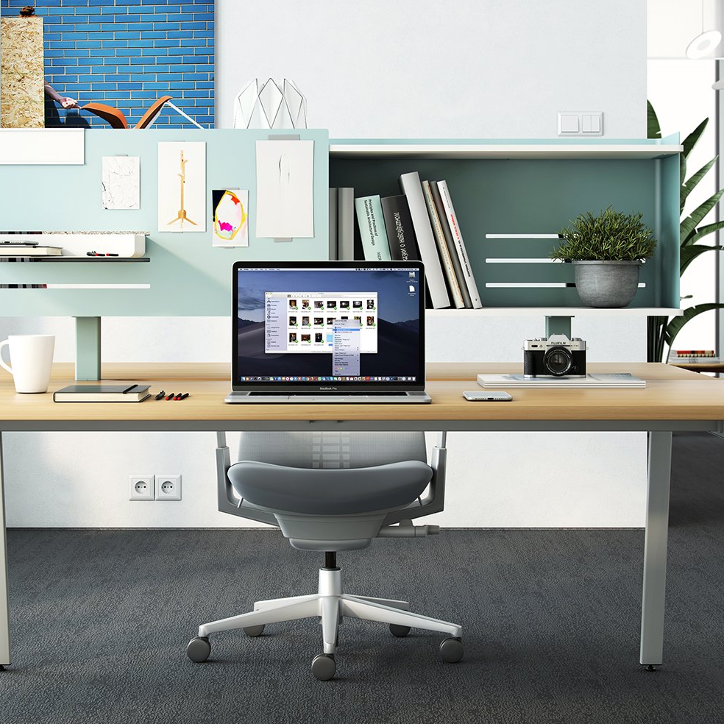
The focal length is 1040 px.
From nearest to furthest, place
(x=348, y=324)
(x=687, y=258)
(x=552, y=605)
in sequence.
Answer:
(x=348, y=324) → (x=552, y=605) → (x=687, y=258)

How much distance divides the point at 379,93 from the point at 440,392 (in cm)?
227

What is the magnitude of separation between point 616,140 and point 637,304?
19.7 inches

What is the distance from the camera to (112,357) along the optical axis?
408 centimetres

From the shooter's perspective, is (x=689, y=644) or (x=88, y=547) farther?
(x=88, y=547)

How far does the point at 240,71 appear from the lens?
13.2 feet

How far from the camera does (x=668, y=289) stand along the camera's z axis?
263cm

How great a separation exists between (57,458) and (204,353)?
2.35ft

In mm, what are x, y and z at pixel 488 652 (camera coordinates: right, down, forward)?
(333, 761, 2716)

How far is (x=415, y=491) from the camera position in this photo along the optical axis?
2440mm

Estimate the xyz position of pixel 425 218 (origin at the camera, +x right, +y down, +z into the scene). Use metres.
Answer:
(0.14, -0.33, 2.40)

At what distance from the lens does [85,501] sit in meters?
4.10

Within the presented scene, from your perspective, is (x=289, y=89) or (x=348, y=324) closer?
(x=348, y=324)

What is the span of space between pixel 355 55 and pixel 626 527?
7.00ft

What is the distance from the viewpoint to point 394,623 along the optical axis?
2.66 meters

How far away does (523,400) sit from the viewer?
1.90 m

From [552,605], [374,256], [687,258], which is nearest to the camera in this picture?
[374,256]

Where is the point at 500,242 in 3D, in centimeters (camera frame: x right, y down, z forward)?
(35, -30, 267)

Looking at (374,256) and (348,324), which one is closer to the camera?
(348,324)

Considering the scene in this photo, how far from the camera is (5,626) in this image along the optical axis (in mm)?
2513

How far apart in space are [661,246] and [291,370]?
116 cm

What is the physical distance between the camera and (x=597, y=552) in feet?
12.5

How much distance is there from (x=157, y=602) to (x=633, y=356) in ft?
6.91
